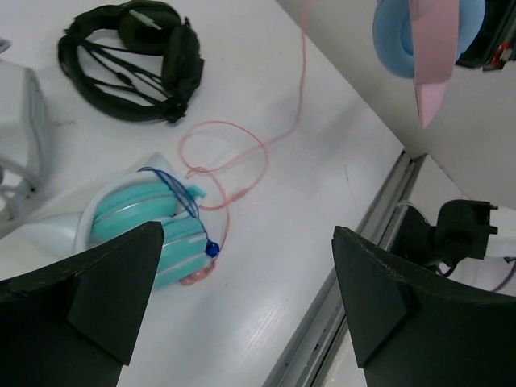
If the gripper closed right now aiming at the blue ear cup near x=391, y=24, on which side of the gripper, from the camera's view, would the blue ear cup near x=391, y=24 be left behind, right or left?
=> right
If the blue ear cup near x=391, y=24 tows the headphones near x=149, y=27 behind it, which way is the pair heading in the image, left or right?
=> right
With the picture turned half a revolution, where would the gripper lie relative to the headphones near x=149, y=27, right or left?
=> left
